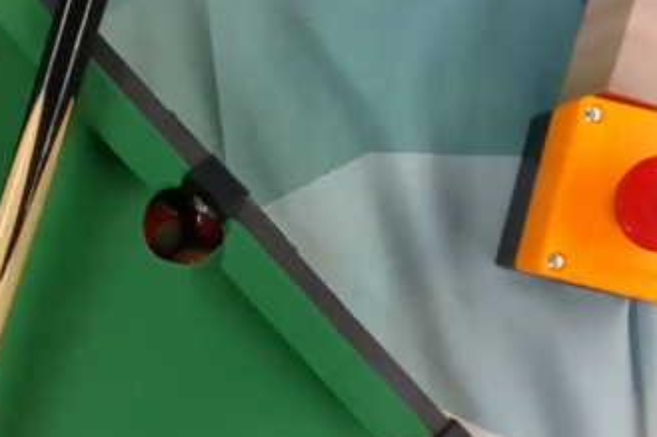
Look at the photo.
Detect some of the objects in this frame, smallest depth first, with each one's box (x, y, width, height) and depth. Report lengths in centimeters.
1. billiard ball: [144, 202, 38, 55], 40.8 cm
2. billiard ball: [192, 198, 32, 51], 40.9 cm

